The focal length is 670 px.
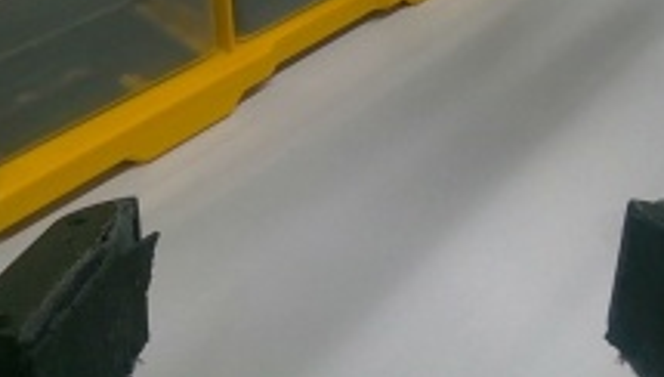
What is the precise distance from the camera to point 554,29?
0.38 m

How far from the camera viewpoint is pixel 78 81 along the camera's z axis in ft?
0.84

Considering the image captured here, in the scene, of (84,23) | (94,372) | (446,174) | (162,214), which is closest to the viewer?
(94,372)

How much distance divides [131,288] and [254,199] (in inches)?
7.28

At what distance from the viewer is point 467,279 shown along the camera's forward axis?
0.25 meters

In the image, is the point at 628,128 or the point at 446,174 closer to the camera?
the point at 446,174

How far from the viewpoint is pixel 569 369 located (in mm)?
227

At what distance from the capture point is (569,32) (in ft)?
1.24

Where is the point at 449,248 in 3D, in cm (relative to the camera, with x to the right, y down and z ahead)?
(4.6, 2.4, 26.2)

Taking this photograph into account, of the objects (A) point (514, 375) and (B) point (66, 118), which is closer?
(A) point (514, 375)

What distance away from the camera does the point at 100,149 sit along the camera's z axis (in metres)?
0.27

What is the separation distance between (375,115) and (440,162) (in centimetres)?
4.1

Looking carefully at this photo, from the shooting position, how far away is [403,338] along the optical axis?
0.23 m

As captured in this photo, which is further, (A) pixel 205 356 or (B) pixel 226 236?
(B) pixel 226 236

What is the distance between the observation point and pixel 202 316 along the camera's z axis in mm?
236

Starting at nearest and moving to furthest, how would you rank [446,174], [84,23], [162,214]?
[84,23]
[162,214]
[446,174]

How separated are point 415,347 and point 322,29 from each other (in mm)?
179

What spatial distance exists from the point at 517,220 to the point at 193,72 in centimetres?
15.3

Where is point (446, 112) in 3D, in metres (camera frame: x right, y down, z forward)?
(0.054, -0.036, 0.322)

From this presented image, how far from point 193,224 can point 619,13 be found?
28.0 cm

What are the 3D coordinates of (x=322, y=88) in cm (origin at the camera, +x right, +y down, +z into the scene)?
(-0.5, -4.9, 33.1)

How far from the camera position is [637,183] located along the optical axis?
293mm

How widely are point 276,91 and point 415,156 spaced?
78 millimetres
